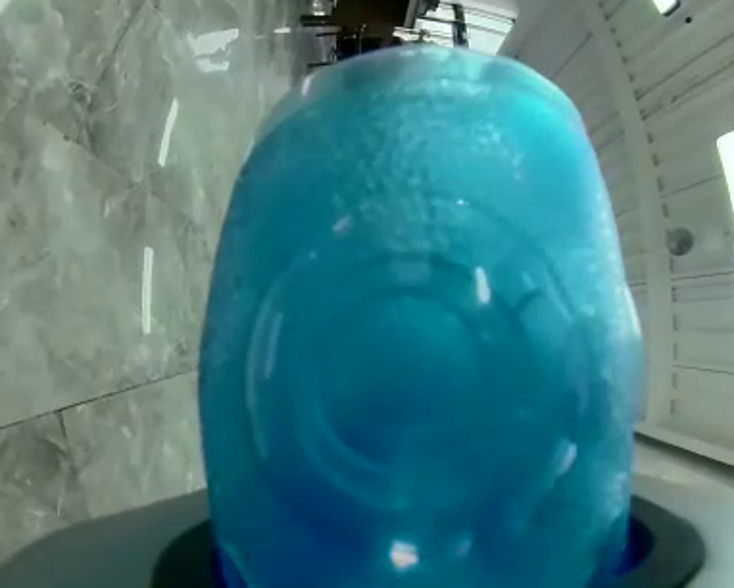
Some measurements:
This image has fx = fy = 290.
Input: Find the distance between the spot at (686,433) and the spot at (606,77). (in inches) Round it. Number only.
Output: 135
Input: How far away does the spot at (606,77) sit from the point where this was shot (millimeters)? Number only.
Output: 1920
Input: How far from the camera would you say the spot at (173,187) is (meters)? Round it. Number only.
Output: 0.65
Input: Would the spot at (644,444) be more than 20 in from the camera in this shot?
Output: Yes.
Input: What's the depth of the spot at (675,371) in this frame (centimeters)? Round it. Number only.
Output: 146
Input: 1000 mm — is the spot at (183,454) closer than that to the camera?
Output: Yes.
